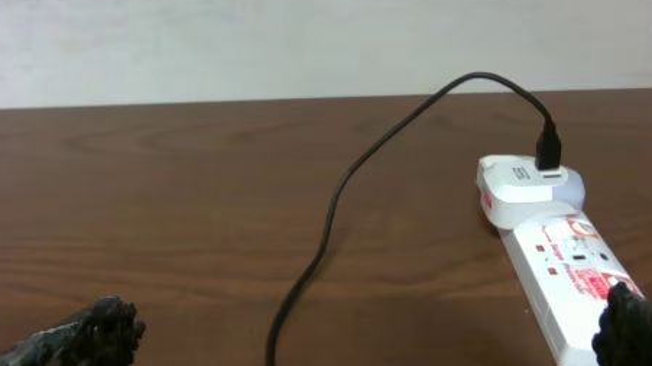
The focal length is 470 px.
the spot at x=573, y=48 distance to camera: 565mm
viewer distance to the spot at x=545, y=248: 313mm
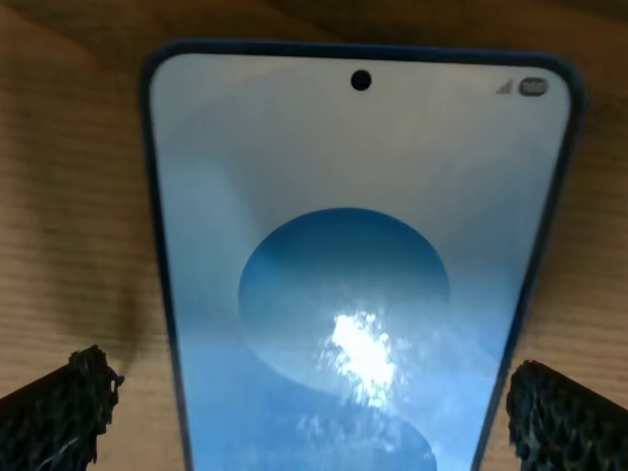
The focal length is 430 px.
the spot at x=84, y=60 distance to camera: 76mm
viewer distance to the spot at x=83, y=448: 90mm
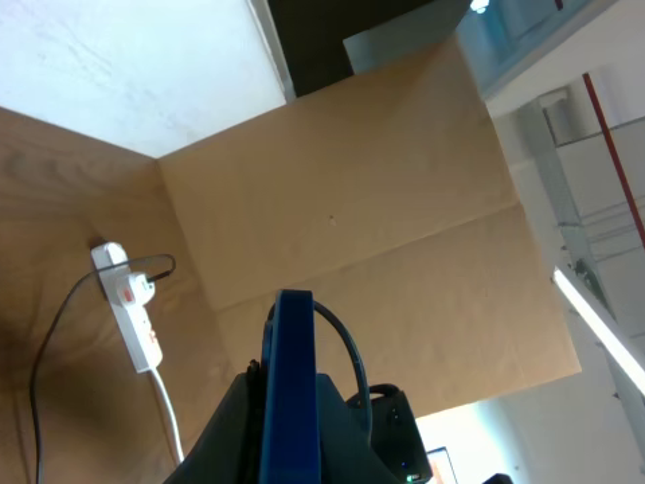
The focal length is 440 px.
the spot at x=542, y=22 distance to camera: 2810mm
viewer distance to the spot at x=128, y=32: 482mm
